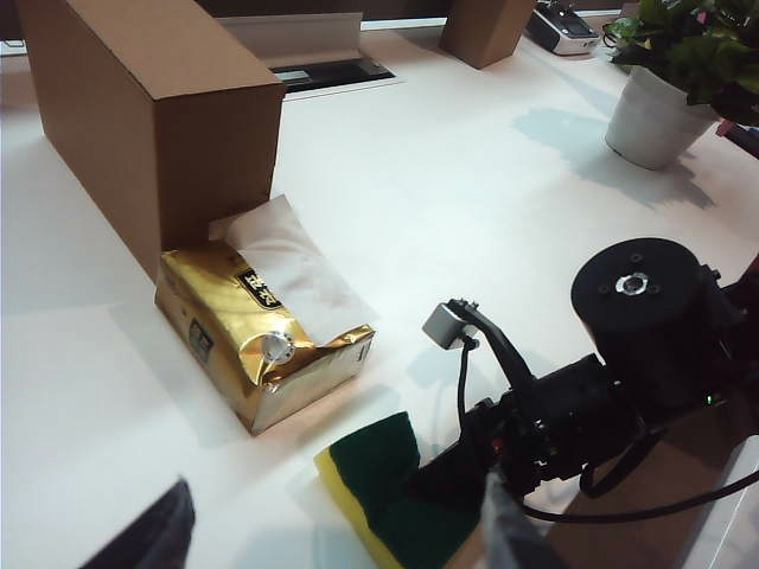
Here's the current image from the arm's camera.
* **tool-frame planar end effector move to the upright brown cardboard box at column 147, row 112:** left 14 centimeters, then up 1 centimeter
* **the gold tissue pack side-to-side offset from the gripper axis:** left 8 centimeters
* **the gold tissue pack approach depth from the jaw tips:** 23 centimeters
